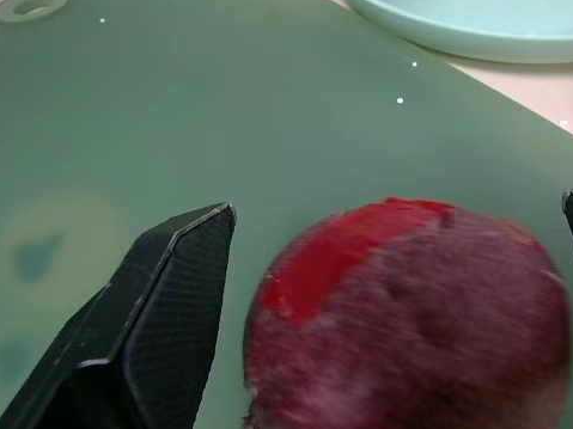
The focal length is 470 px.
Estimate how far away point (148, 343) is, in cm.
6.1
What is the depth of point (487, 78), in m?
0.191
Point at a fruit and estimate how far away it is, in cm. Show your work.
Pixel: (413, 330)
Edge pixels: (244, 335), (571, 335)
Size in pixels = 571 − 244 = 327 px
Physical size ≈ 5.7 cm
Depth = focal length × physical size ÷ size in pixels = 470 × 5.7 ÷ 327 = 8.2 cm
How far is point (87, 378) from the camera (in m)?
0.055
